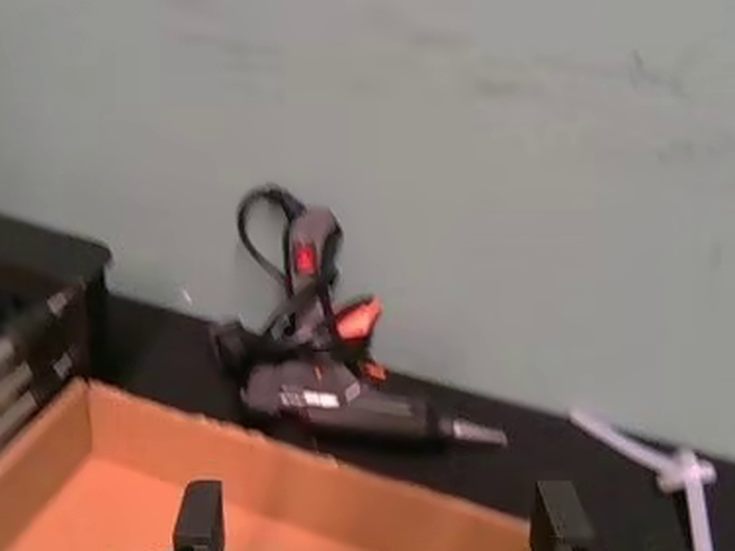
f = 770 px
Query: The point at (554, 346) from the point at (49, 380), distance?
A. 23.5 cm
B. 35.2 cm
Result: A.
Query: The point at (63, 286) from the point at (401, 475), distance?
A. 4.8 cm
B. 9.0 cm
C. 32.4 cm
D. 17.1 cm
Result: D.
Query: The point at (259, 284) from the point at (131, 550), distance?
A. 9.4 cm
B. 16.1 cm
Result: B.
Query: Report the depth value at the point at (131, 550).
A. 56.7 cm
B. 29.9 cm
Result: B.
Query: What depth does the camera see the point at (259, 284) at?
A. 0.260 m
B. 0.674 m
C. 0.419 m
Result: C.
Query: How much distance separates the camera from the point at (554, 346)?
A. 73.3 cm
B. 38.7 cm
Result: B.
